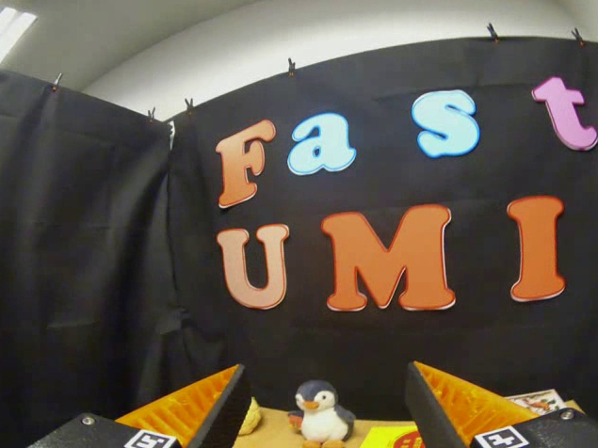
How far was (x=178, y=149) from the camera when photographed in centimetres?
134.7

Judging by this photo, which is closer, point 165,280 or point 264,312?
point 264,312

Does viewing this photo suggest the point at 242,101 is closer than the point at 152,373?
No

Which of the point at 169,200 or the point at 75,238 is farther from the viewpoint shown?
the point at 169,200

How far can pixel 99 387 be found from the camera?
0.768 metres

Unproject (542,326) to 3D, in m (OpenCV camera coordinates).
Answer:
(0.596, 0.282, 0.544)

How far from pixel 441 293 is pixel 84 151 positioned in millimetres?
1388

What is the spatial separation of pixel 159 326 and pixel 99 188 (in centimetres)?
67.5

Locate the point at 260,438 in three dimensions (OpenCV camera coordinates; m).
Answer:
(-0.116, 0.619, 0.601)

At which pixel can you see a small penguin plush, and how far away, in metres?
(321, 416), 0.584 metres

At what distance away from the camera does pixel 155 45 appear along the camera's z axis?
1.931 m

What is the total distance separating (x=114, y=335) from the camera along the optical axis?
3.027ft

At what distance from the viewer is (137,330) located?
1.022 meters

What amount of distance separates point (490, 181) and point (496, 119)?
208mm

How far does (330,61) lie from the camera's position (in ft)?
3.163

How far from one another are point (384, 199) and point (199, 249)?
75.0cm

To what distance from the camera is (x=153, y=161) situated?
128.7cm

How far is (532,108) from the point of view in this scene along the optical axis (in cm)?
60.5
